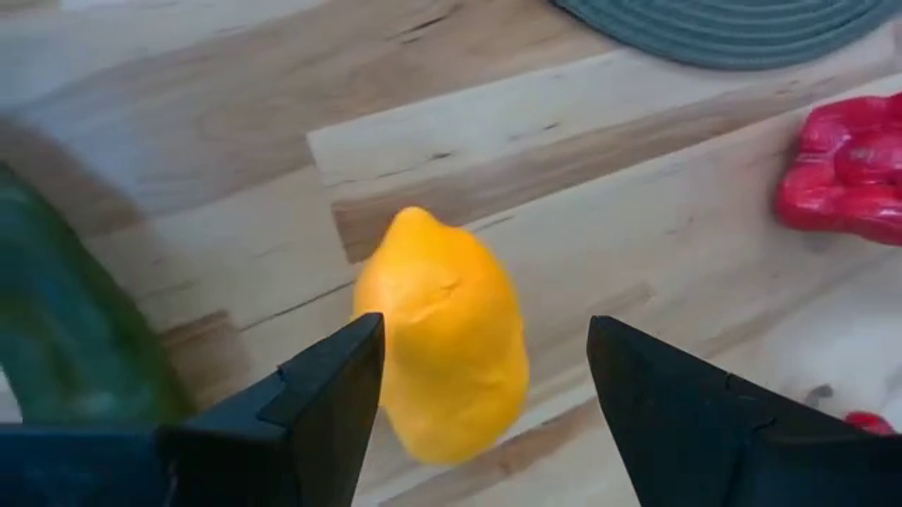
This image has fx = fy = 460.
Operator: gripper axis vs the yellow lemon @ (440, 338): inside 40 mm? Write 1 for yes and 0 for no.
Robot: 1
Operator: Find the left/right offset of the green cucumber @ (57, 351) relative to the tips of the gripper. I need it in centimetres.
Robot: 10.4 left
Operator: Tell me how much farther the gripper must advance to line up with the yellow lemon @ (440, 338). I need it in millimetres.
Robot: 9
